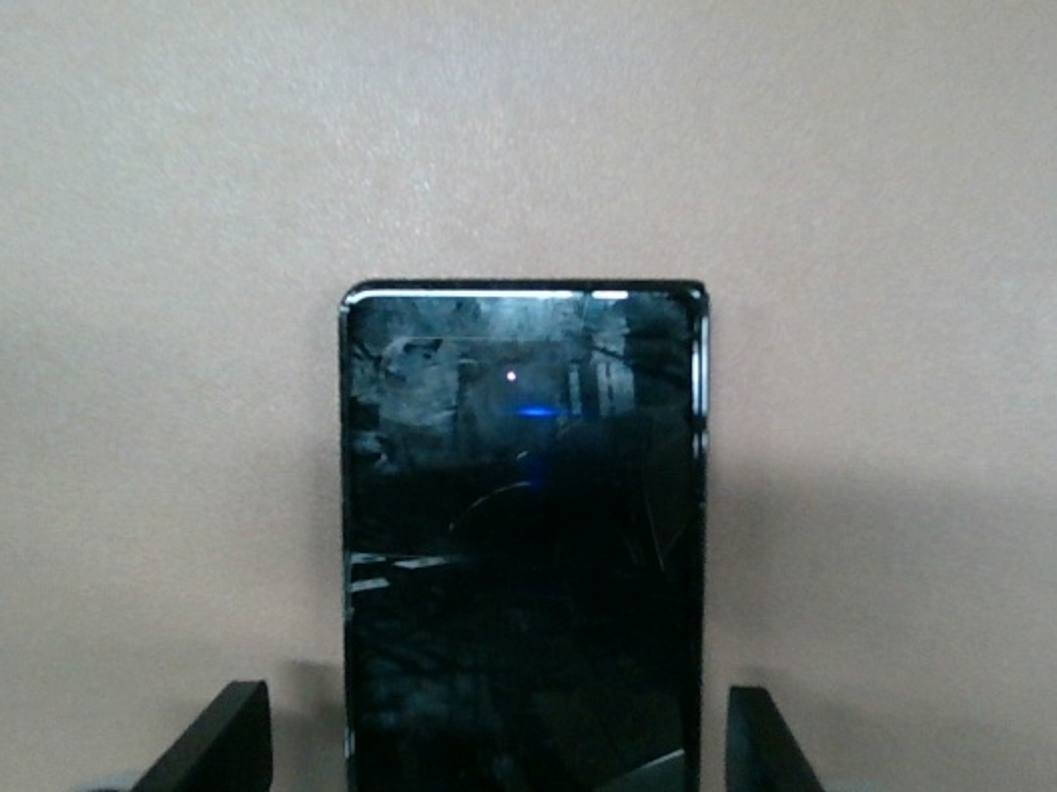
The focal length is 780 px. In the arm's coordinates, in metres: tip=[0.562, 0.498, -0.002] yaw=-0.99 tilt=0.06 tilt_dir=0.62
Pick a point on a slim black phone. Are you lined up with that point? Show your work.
Slim black phone: pixel (522, 600)
Spot straight below the gripper: (505, 704)
Error right in the image ≈ 0.004 m
Error up in the image ≈ 0.025 m
Image right, in the arm's axes = (cos(yaw), sin(yaw)) = (cos(-0.99), sin(-0.99)) = (0.549, -0.836)
Image up, in the arm's axes = (-sin(yaw), cos(yaw)) = (0.836, 0.549)
Move = error right * image right + error up * image up = 0.004 * (0.549, -0.836) + 0.025 * (0.836, 0.549) = (0.023, 0.010) m
Goal = tip + move = (0.562, 0.498) + (0.023, 0.010) = (0.585, 0.508) m
Distance to move = sqrt(0.023^2 + 0.010^2) = 0.025 m
Lined up (within 0.02 m)? 0.025 >= 0.02, so no
